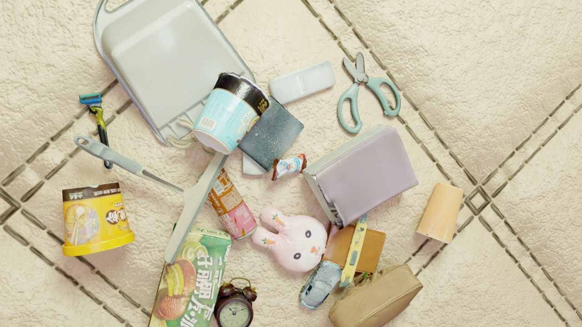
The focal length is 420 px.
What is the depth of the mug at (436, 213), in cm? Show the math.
Edge pixels: (452, 185), (433, 238)
Real size ≈ 12.5 cm
Apparent size = √((452 - 433)² + (238 - 185)²) = 56 px
Distance = focal length · real size / apparent size = 420 · 12.5 / 56 = 93.8 cm
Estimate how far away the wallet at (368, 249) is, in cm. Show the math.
Edge pixels: (326, 241), (380, 255)
Real size ≈ 12.1 cm
Apparent size = √((380 - 326)² + (255 - 241)²) = 56 px
Distance = focal length · real size / apparent size = 420 · 12.1 / 56 = 90.8 cm
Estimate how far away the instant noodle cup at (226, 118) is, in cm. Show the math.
Edge pixels: (249, 79), (214, 150)
Real size ≈ 14.2 cm
Apparent size = √((249 - 214)² + (150 - 79)²) = 79 px
Distance = focal length · real size / apparent size = 420 · 14.2 / 79 = 75.5 cm
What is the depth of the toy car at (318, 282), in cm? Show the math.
Edge pixels: (336, 263), (304, 307)
Real size ≈ 11.4 cm
Apparent size = √((336 - 304)² + (307 - 263)²) = 54 px
Distance = focal length · real size / apparent size = 420 · 11.4 / 54 = 88.7 cm
